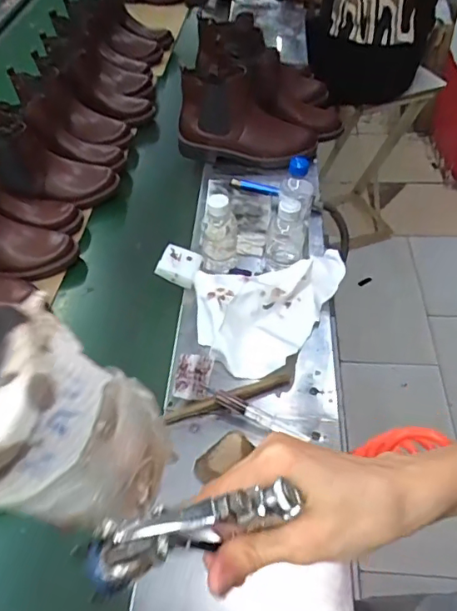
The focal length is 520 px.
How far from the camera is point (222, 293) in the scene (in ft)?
2.394

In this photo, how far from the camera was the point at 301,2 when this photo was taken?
5.700 feet

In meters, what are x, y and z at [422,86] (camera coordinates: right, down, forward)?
(0.608, -0.687, 1.636)

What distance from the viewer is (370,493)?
27.6 cm

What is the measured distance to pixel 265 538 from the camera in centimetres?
26.9

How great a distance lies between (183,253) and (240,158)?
0.325m

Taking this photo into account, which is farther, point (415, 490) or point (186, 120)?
point (186, 120)

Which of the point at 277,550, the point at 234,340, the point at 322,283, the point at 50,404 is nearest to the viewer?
the point at 50,404

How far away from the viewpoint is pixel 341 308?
6.265 ft

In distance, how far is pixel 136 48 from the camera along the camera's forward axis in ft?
4.858

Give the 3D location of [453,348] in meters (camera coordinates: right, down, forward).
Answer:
(0.744, 0.141, 1.739)

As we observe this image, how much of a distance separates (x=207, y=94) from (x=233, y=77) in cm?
6.2

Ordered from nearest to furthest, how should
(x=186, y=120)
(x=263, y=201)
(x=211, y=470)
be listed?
(x=211, y=470) → (x=263, y=201) → (x=186, y=120)

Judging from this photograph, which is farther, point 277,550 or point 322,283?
point 322,283

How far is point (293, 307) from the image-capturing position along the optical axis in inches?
31.01

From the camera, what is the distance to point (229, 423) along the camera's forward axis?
2.252ft

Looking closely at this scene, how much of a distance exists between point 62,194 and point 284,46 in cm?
142.9

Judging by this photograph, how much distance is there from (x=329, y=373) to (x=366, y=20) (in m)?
1.056

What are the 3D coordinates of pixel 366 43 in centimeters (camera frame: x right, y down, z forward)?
(39.7, -75.1, 149.4)

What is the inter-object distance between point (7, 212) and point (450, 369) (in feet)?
4.572

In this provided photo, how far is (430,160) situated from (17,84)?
2.010 m

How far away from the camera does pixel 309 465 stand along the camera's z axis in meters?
0.279

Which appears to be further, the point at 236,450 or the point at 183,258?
the point at 183,258
